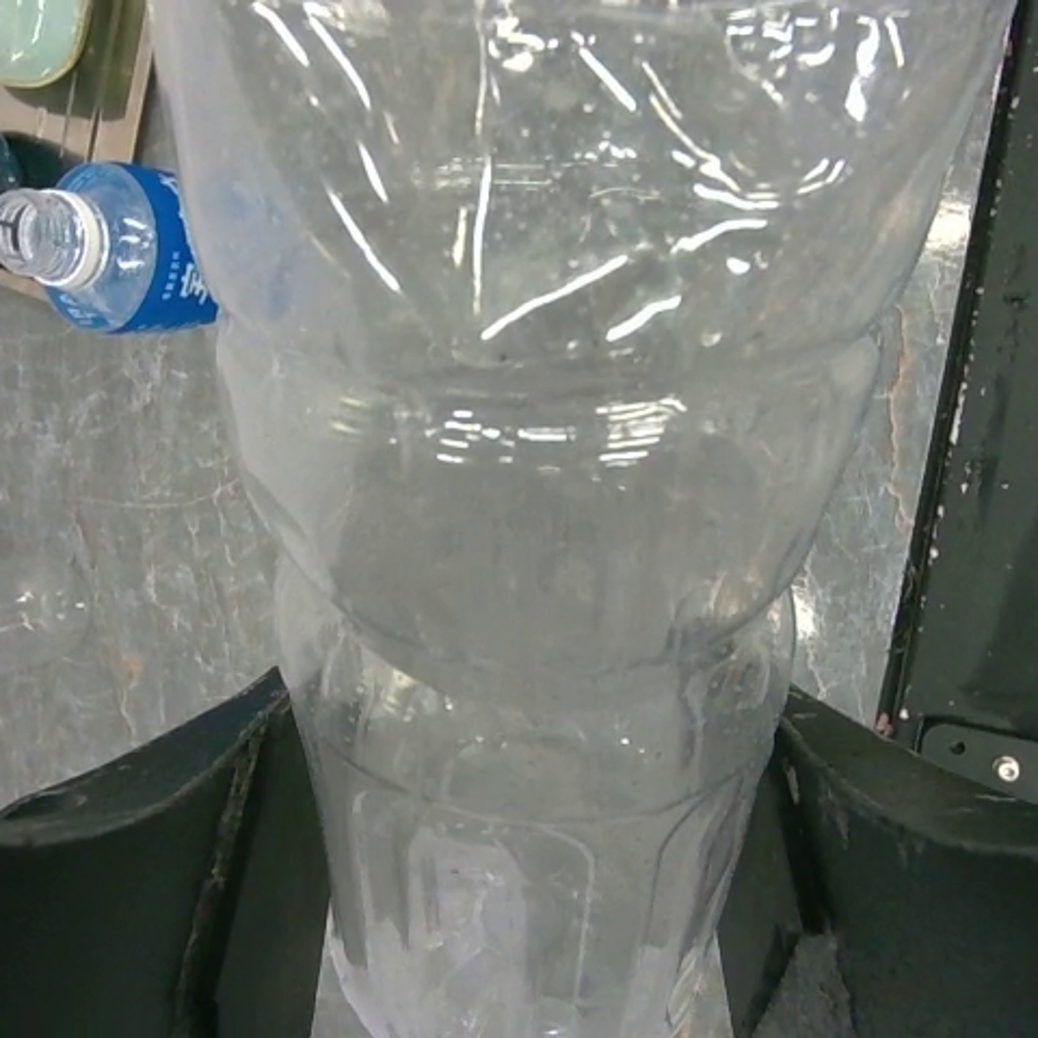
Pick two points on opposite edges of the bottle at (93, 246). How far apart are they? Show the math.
Actual size ≈ 5.6 cm
Edge pixels: (69, 172), (121, 332)
Size in pixels = sqrt((121 - 69)^2 + (332 - 172)^2) = 168 px
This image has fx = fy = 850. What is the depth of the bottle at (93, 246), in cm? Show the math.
Distance from the camera = focal length * actual size / size in pixels = 850 * 5.6 / 168 = 28.3 cm
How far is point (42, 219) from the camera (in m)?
0.273
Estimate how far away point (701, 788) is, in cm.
9.0
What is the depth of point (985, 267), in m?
0.359
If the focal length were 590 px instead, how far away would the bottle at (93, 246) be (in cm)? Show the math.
Distance from the camera = focal length * actual size / size in pixels = 590 * 5.6 / 168 = 19.7 cm
